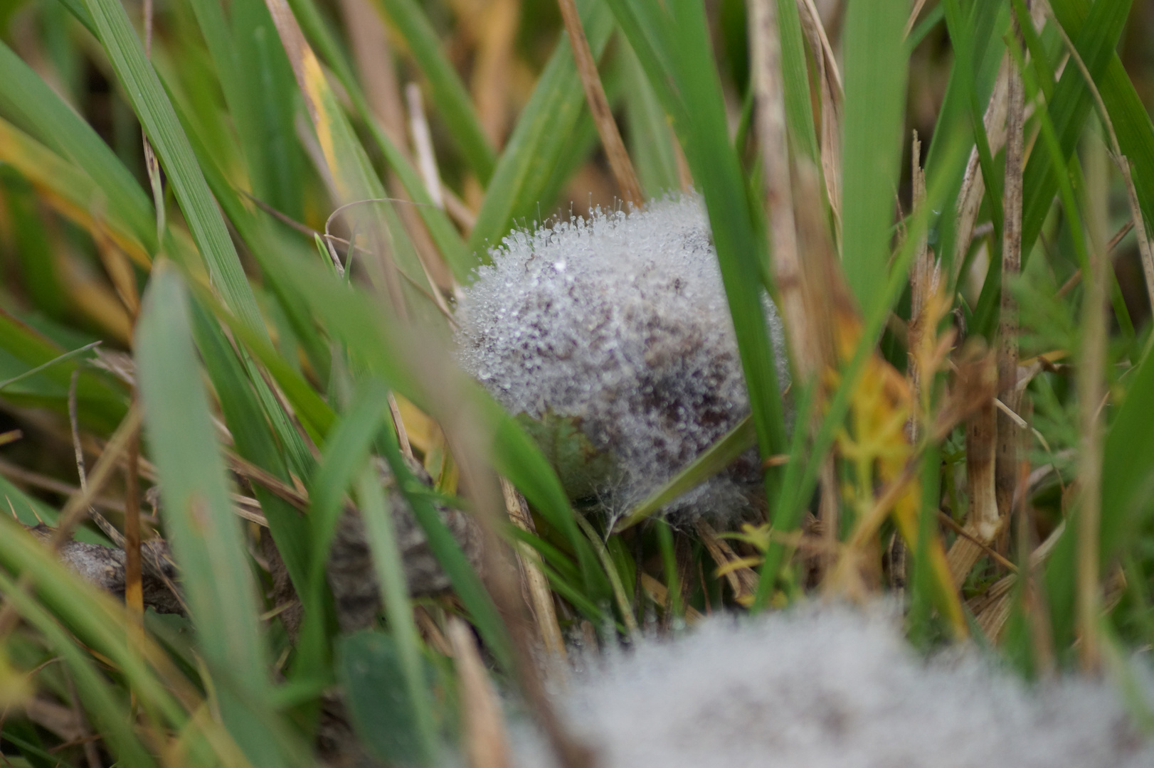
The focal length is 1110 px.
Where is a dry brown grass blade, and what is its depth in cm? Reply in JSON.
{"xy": [1093, 413], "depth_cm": 9.4}
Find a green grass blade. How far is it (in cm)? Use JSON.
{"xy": [849, 376], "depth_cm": 9.9}
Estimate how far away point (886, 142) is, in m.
0.105
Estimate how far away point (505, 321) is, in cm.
12.8
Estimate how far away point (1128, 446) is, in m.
0.096
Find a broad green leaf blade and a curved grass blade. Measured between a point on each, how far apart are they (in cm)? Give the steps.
Broad green leaf blade: at (202, 515), depth ≈ 9.0 cm
Curved grass blade: at (695, 472), depth ≈ 11.8 cm
Gap across the image ≈ 4.3 cm
Depth gap = 11.8 − 9.0 = 2.8 cm
Straight-line distance = √(gap across the image² + depth gap²) = √(4.3² + 2.8²) = 5.1 cm
